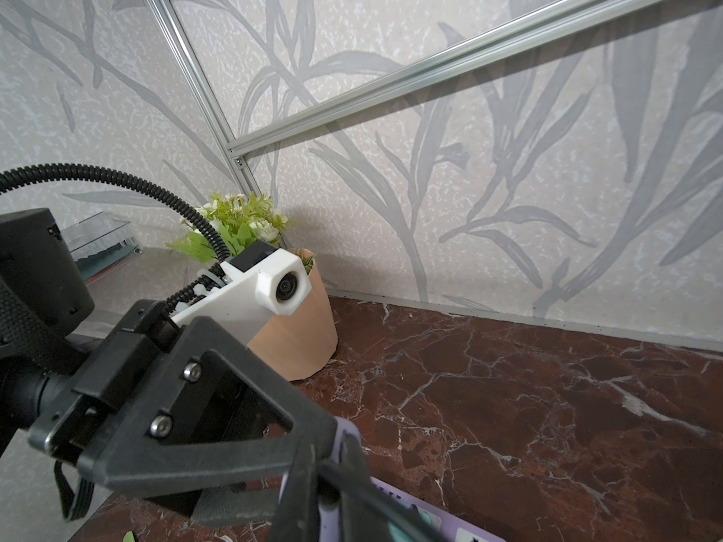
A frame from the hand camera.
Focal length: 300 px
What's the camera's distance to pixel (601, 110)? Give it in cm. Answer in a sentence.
The distance from the camera to pixel (601, 110) is 38.0 centimeters.
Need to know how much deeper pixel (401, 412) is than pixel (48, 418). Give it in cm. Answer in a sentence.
The camera's distance to pixel (401, 412) is greater than its distance to pixel (48, 418) by 37.6 centimeters.
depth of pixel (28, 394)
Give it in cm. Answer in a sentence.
Measured from the camera, pixel (28, 394) is 13.8 centimeters away.
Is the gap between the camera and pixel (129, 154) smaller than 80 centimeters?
Yes
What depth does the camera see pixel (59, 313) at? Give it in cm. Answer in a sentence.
The distance between the lens and pixel (59, 313) is 14.0 centimeters.
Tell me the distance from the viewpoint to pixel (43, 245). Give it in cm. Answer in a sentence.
The depth of pixel (43, 245) is 13.4 centimeters.
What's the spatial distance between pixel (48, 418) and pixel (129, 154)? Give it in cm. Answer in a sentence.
In the real scene, pixel (48, 418) and pixel (129, 154) are separated by 63.6 centimeters, point to point.
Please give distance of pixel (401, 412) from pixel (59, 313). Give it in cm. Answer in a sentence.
A straight line from pixel (401, 412) to pixel (59, 313) would be 43.3 centimeters long.
